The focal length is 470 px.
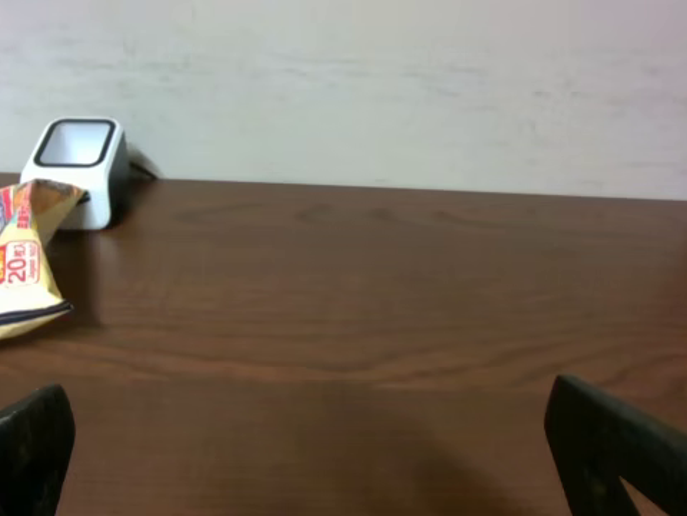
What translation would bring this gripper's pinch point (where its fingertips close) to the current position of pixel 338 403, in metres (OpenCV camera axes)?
(0.005, 0.061, 0.211)

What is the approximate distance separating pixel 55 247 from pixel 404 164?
41.6 cm

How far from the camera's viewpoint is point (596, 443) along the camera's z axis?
84 mm

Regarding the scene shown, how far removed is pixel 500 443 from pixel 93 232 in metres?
0.419

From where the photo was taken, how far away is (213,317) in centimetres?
36.8

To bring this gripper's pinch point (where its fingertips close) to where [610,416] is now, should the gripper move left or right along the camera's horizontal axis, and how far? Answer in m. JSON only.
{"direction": "right", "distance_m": 0.052}

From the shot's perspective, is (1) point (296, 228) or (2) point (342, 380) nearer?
(2) point (342, 380)

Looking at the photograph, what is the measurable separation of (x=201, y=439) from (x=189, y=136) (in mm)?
411

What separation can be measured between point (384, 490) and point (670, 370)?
24.6 centimetres

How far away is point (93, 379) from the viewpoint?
0.301 m

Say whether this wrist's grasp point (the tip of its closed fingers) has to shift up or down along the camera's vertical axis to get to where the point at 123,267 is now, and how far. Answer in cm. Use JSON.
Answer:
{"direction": "up", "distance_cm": 2.6}

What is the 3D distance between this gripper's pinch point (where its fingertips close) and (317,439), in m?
0.200

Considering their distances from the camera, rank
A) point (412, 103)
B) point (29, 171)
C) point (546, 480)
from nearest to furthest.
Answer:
point (546, 480), point (29, 171), point (412, 103)

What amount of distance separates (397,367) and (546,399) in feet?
0.329

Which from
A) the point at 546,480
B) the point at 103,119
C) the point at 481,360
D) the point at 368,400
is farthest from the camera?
the point at 103,119

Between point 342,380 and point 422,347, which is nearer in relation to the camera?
point 342,380

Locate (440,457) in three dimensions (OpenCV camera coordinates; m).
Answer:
(0.056, 0.117, 0.278)

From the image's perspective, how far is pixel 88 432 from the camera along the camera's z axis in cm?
26.6

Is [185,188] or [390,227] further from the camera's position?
[185,188]

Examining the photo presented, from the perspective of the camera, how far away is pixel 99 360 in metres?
0.315

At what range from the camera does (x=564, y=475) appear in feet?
0.307

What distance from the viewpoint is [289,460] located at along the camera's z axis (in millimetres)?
266

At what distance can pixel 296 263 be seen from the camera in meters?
0.445

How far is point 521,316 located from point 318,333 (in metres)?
0.174

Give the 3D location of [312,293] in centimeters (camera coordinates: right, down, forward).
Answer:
(-2.8, 3.1, 40.6)

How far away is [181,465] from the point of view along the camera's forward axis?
0.838 feet

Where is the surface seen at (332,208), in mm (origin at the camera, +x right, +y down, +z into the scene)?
(-14, -59, 554)
